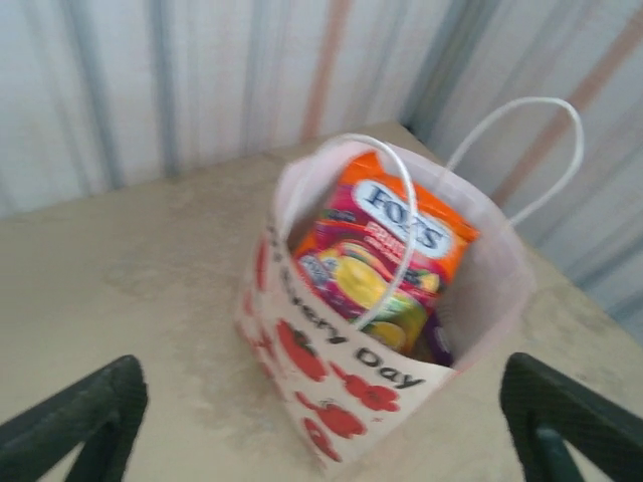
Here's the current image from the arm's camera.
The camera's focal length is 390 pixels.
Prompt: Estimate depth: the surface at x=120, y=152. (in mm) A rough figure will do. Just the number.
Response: 540

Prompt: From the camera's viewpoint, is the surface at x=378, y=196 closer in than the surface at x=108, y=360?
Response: yes

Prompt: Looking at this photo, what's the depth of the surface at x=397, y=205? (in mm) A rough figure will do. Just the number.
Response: 352

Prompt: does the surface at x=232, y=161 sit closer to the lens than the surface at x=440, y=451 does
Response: no

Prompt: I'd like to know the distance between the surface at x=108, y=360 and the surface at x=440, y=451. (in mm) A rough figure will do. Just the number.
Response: 389

